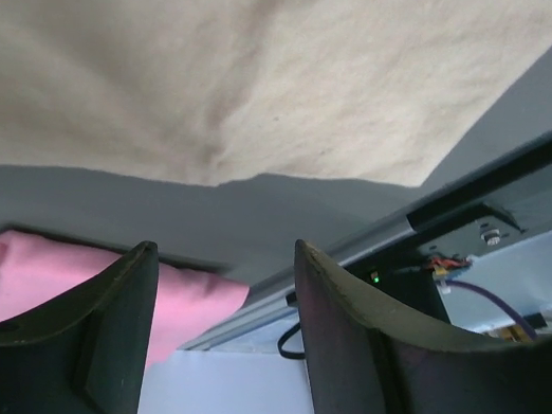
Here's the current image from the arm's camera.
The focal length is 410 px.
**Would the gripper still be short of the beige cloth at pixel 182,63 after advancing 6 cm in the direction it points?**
Nope

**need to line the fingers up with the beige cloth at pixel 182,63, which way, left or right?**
left

